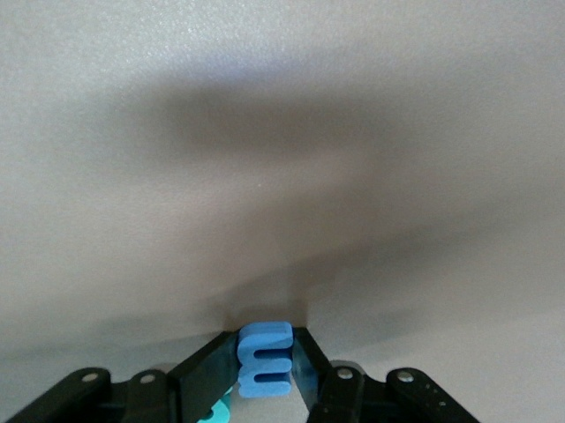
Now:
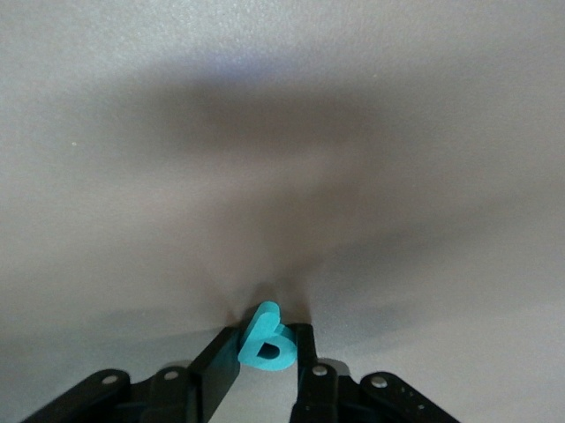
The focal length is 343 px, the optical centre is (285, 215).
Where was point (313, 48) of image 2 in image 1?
[199, 165]
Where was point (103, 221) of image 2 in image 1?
[19, 316]
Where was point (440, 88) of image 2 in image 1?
[325, 193]
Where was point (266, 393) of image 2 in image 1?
out of view
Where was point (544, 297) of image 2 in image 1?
[455, 366]
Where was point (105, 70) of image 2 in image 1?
[7, 190]
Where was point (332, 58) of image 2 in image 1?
[217, 173]
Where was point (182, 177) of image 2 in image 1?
[90, 277]
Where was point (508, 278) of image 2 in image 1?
[417, 351]
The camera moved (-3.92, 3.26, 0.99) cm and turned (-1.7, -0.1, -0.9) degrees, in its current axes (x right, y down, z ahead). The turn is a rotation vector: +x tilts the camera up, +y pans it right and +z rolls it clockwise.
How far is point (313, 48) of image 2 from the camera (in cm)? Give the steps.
Match in image 1: (199, 165)
Lens distortion: small
With the camera's turn undone = (199, 165) rotated by (1.7, 0.1, 0.9) degrees = (200, 153)
Shift in x = 200 − 313 = -113 px
Pixels from centre = 200 − 285 = -85 px
Depth = (focal length × move right − pixels from centre × move ahead) / shift = (343 × (-3.92) − (-85) × 0.99) / (-113) = (-1344.56 − (-84.15)) / (-113) = -1260.41 / (-113) = 11.2 cm
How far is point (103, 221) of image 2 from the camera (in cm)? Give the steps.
Match in image 1: (19, 316)
Lens distortion: small
With the camera's turn undone = (19, 316) rotated by (1.7, 0.1, 0.9) degrees = (21, 301)
Shift in x = 21 − 103 = -82 px
Pixels from centre = 21 − 285 = -264 px
Depth = (focal length × move right − pixels from centre × move ahead) / shift = (343 × (-3.92) − (-264) × 0.99) / (-82) = (-1344.56 − (-261.36)) / (-82) = -1083.2 / (-82) = 13.2 cm
